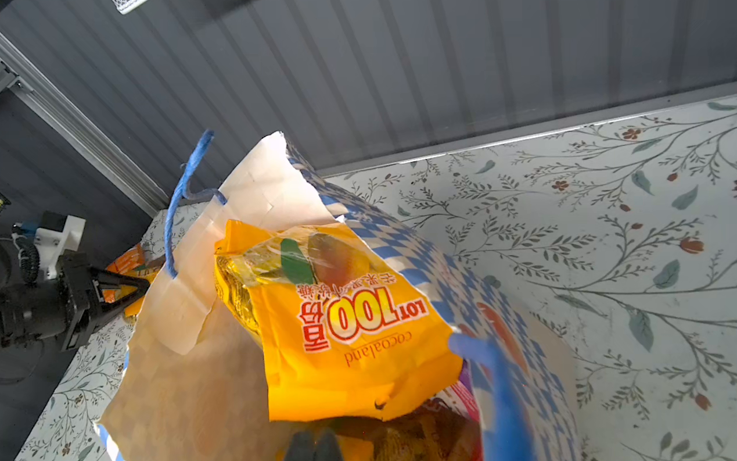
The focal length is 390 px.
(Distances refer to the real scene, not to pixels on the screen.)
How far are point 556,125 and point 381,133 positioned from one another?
9.52 inches

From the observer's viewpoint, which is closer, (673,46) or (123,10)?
(123,10)

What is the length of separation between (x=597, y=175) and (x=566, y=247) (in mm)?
95

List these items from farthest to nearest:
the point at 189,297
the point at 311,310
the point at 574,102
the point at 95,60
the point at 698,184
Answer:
the point at 95,60 → the point at 574,102 → the point at 698,184 → the point at 189,297 → the point at 311,310

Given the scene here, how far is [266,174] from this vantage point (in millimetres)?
283

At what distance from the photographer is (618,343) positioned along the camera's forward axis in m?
0.369

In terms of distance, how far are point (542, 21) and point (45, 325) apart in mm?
621

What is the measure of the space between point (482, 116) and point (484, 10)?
0.142 m

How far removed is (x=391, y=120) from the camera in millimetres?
616

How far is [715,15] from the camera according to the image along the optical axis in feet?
1.482

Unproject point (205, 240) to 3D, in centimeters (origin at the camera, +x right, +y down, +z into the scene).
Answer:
(-12.2, 0.7, 27.6)

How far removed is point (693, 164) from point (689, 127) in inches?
1.91

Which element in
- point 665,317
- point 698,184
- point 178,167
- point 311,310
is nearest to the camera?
point 311,310

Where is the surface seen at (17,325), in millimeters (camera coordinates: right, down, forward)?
(-343, 87, 338)

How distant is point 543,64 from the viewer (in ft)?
1.686

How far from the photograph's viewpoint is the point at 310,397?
0.197 metres

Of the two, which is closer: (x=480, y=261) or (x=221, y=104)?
(x=480, y=261)

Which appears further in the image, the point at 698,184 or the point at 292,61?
the point at 292,61

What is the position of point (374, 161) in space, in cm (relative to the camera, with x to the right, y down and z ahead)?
(0.3, -10.5, 64.5)

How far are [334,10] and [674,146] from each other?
15.93 inches

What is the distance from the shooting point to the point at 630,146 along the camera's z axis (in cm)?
47.7

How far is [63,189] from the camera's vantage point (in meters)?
0.700

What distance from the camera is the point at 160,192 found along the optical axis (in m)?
0.868
